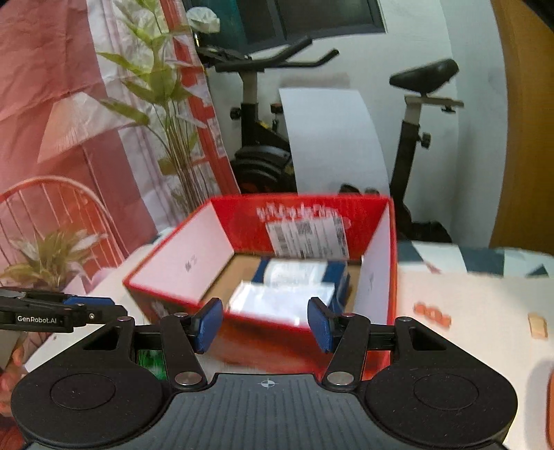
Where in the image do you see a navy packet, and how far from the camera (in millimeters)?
(338, 273), 332 millimeters

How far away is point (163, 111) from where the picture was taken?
2.101ft

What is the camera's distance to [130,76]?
513mm

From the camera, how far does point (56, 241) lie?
426 millimetres

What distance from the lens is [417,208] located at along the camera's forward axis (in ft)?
3.548

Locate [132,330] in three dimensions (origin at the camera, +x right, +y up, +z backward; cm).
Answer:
(-4.5, -3.0, -7.7)

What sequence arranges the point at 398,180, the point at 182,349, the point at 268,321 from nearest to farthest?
the point at 182,349 → the point at 268,321 → the point at 398,180

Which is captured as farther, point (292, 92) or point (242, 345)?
point (292, 92)

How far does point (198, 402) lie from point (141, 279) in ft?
1.021

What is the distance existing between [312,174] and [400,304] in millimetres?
620

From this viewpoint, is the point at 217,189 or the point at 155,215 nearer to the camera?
the point at 155,215

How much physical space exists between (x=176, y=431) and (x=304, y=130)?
0.911 m

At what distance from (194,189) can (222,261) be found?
1.344ft

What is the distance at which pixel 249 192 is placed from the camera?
108.3 cm

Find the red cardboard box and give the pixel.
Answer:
(377,277)

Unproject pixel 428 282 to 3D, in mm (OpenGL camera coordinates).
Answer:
(256, -64, -344)

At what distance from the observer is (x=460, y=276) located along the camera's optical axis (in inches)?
13.07

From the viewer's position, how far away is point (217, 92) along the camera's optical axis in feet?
3.319

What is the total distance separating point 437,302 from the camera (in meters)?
0.309
